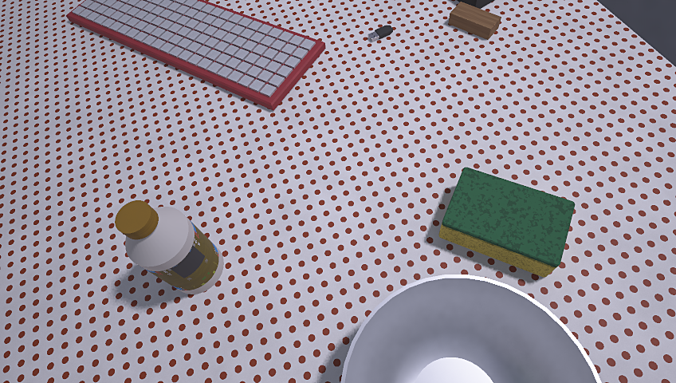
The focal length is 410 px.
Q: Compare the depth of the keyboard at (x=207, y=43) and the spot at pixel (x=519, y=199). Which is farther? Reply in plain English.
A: My answer is the keyboard at (x=207, y=43).
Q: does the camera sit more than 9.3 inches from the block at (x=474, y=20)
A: Yep
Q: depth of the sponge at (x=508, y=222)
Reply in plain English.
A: 15.4 inches or so.
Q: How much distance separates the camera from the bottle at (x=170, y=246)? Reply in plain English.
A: Roughly 13.8 inches from the viewpoint.
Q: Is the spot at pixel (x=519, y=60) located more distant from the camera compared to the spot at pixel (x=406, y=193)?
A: Yep
